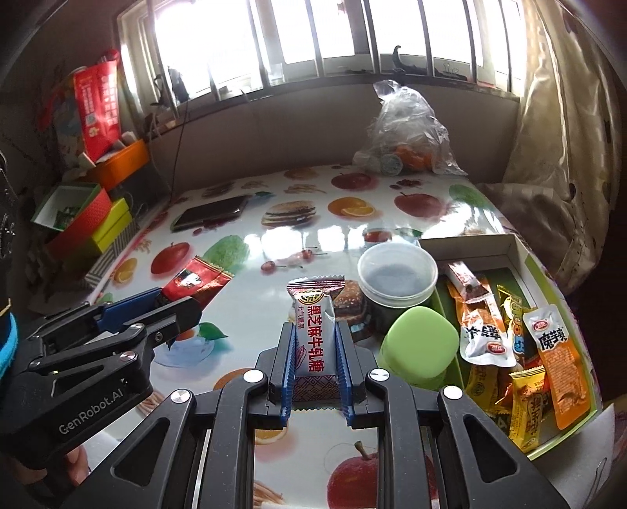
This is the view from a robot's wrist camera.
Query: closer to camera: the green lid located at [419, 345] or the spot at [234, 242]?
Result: the green lid located at [419, 345]
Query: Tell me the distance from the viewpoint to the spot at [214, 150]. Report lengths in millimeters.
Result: about 564 millimeters
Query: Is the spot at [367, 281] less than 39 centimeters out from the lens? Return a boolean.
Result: true
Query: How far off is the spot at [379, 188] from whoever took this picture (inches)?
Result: about 16.8 inches
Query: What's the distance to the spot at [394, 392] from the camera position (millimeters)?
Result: about 68 millimeters
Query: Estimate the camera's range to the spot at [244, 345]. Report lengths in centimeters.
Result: about 23.0 centimeters
